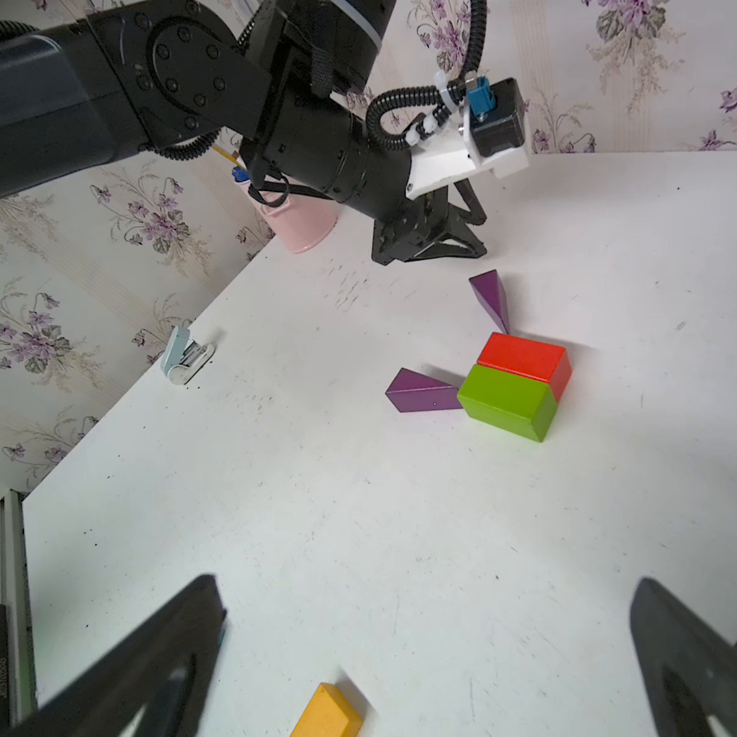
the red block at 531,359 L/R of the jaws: right
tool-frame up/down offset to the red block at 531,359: down 1.5in
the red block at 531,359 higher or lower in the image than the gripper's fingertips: higher
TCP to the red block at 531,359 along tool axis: 7.9in
